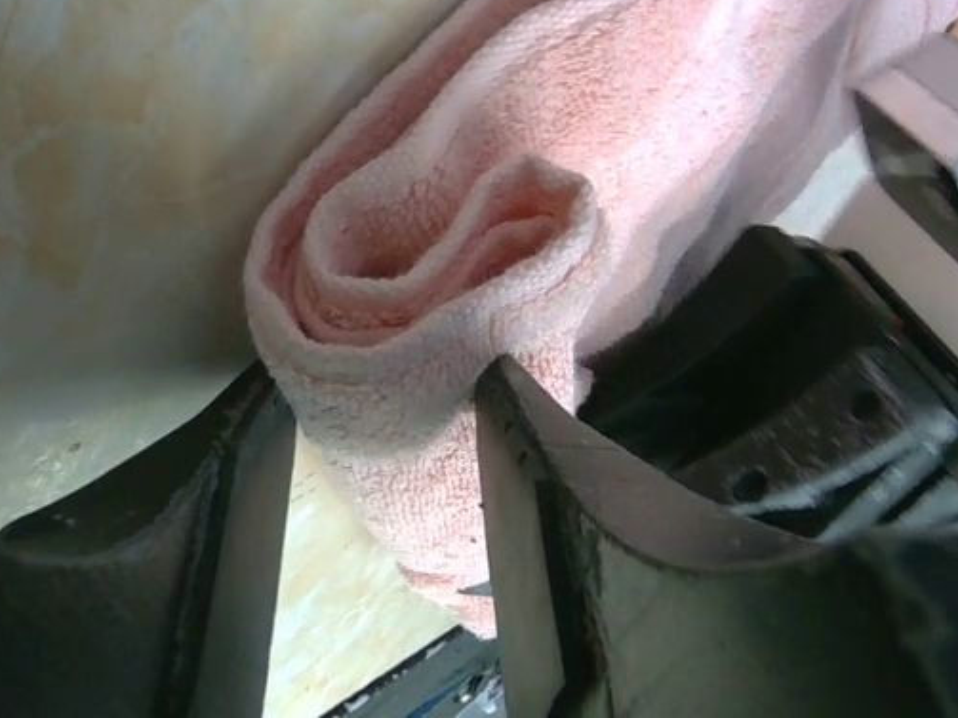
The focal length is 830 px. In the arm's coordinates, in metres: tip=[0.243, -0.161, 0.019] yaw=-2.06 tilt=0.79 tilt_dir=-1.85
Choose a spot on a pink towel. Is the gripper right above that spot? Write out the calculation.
Pink towel: at (606, 119)
Where the gripper would land: (381, 367)
Gap right in the image ~ 0.055 m
Gap up in the image ~ 0.031 m
Image right, in the arm's axes = (cos(yaw), sin(yaw)) = (cos(-2.06), sin(-2.06)) = (-0.470, -0.883)
Image up, in the arm's axes = (-sin(yaw), cos(yaw)) = (0.883, -0.470)
Move = gap right * image right + gap up * image up = 0.055 * (-0.470, -0.883) + 0.031 * (0.883, -0.470) = (0.002, -0.063) m
Goal = tip + move = (0.243, -0.161) + (0.002, -0.063) = (0.245, -0.224) m
Length of the move = sqrt(0.002**2 + (-0.063)**2) = 0.063 m
Lined up (within 0.02 m)? 0.063 >= 0.02, so no
